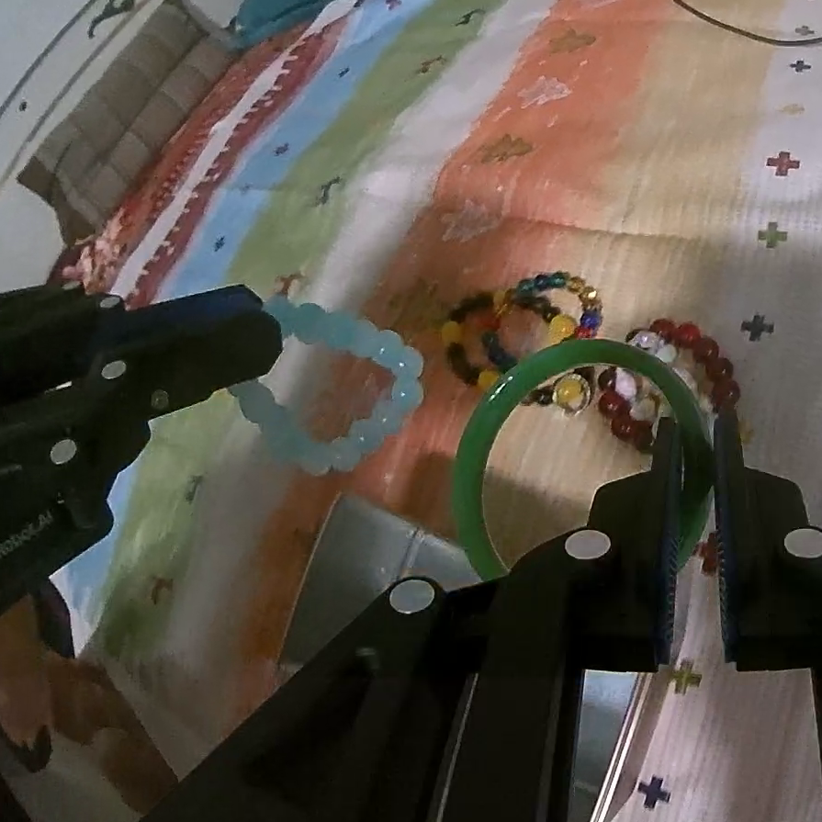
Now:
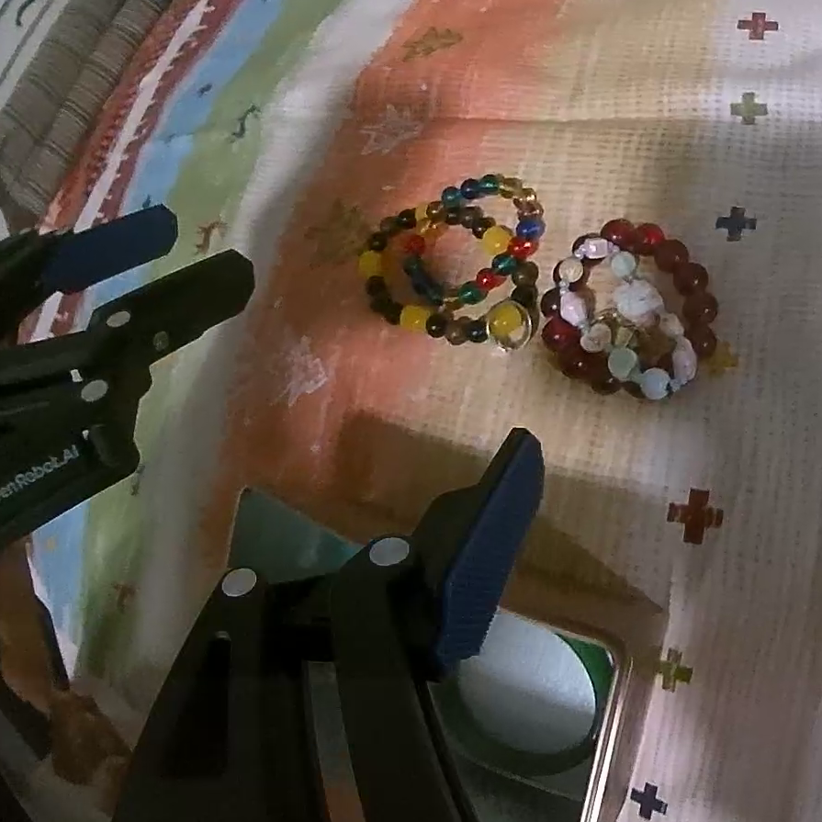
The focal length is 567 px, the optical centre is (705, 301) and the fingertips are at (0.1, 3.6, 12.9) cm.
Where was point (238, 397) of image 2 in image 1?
[315, 430]
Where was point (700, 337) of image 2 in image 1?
[724, 415]
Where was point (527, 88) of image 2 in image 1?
[589, 202]
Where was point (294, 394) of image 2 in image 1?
[372, 433]
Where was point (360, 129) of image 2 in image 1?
[441, 217]
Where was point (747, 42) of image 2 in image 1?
[773, 178]
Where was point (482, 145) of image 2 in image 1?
[550, 246]
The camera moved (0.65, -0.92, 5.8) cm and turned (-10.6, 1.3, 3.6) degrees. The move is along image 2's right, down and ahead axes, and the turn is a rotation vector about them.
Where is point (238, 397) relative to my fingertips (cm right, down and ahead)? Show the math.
In image 1: (315, 430)
Lens distortion: too large to triangulate
Estimated depth ≈ 20.3 cm
Right of the camera ≈ -22.8 cm
Down from the camera ≈ 4.7 cm
From the fingertips = (right, down, depth) − fingertips = (-22.8, 4.7, 20.3) − (0.1, 3.6, 12.9) = (-22.9, 1.1, 7.4) cm
Is that point where the fingertips would close? no
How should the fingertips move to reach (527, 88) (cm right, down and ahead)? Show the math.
In image 1: (589, 202)
Lens distortion: too large to triangulate
Estimated depth ≈ 26.0 cm
Right of the camera ≈ -8.9 cm
Down from the camera ≈ -10.7 cm
From the fingertips = (right, down, depth) − fingertips = (-8.9, -10.7, 26.0) − (0.1, 3.6, 12.9) = (-9.0, -14.3, 13.1) cm
Is that point where the fingertips would close? no
